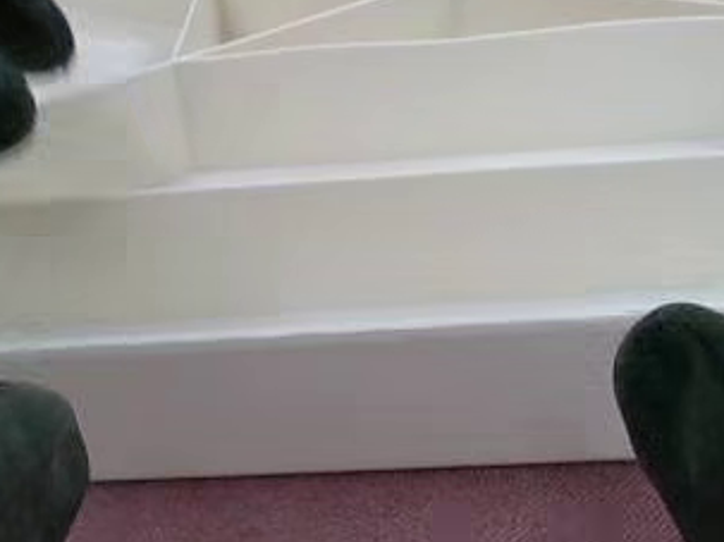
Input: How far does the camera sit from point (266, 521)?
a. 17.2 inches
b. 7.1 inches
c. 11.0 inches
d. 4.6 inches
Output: b
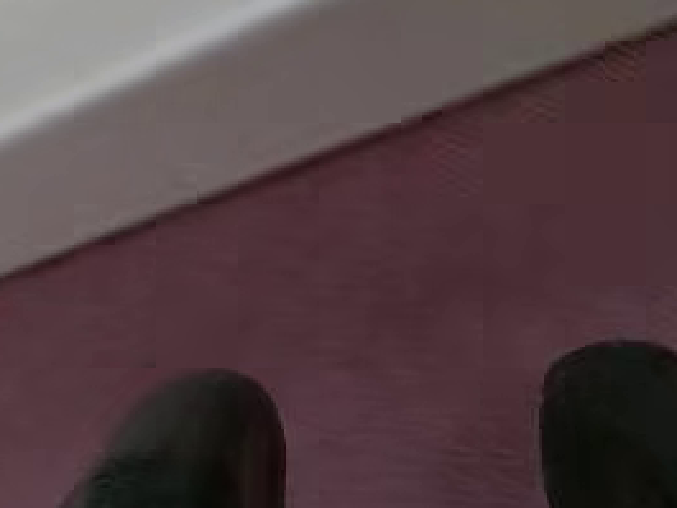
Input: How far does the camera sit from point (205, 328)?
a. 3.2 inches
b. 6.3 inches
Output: b
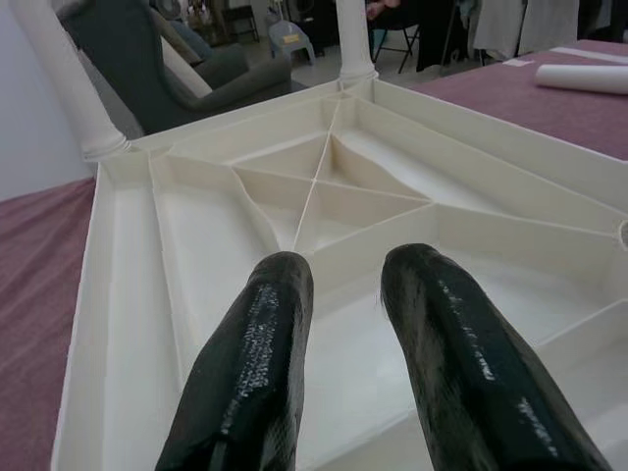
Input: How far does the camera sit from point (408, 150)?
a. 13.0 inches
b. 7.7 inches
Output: a
